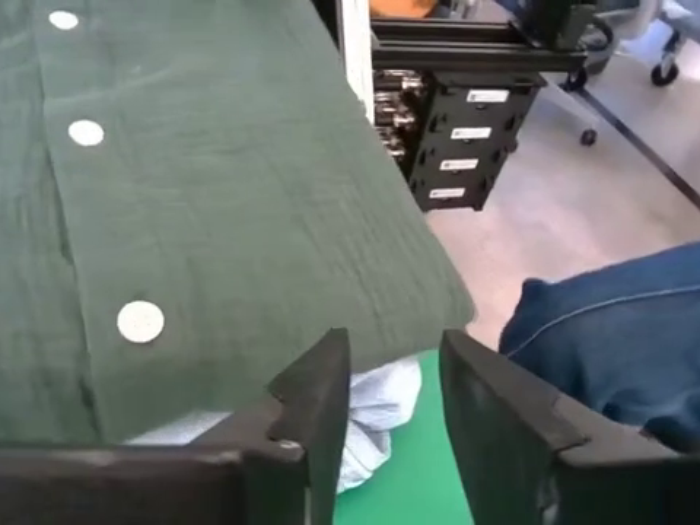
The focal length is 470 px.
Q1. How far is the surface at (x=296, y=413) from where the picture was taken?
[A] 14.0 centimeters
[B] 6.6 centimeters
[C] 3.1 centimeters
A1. B

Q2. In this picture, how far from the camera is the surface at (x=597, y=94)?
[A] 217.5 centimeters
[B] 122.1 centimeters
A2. A

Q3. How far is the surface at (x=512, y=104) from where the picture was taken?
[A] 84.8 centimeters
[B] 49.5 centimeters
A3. B

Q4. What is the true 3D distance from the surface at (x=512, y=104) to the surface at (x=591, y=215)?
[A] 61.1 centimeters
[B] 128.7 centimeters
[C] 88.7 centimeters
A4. B

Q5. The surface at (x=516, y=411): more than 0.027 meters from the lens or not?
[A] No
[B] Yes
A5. B

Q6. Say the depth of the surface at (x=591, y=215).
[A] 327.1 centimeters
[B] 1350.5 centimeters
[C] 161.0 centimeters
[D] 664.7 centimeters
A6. C

